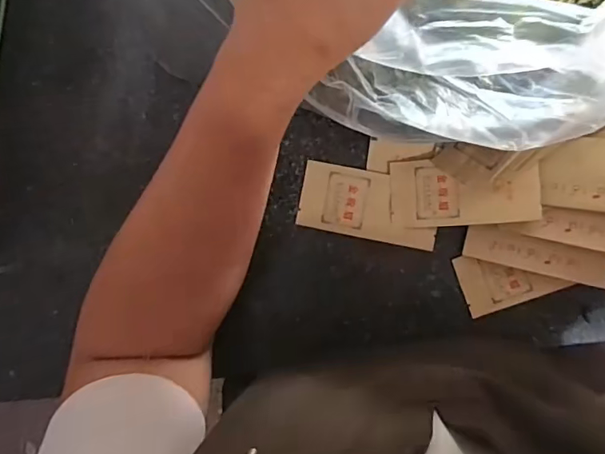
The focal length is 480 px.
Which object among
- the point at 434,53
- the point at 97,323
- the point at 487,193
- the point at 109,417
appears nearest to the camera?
the point at 434,53

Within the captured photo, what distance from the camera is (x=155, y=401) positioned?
0.284 metres

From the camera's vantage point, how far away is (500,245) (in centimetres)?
36.5

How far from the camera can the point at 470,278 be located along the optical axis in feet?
1.239

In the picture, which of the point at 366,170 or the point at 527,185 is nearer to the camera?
the point at 527,185

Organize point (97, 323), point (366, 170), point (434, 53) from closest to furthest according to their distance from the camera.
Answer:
point (434, 53) → point (97, 323) → point (366, 170)

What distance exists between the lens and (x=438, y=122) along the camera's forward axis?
0.246 metres

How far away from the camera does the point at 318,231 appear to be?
0.388 m

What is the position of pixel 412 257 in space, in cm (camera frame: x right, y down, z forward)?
(9.0, 2.4, 38.1)

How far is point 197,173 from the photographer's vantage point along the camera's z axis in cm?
23.2

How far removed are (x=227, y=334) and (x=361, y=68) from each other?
0.753 ft

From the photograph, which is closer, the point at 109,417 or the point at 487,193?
the point at 109,417

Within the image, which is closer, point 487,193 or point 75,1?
point 487,193

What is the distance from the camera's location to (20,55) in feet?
1.284

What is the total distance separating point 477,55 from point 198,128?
0.448 ft

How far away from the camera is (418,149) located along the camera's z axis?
37.2 centimetres

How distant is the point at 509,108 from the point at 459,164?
118mm

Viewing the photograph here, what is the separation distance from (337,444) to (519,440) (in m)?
0.097

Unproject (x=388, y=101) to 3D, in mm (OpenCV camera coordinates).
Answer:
(48, -68, 255)

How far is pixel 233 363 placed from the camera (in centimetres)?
38.4

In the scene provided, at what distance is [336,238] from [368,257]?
0.097 ft

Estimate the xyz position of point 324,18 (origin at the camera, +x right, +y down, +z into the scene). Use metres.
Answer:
(0.009, -0.077, 0.177)

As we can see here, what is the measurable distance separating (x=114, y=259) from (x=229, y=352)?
0.135 m
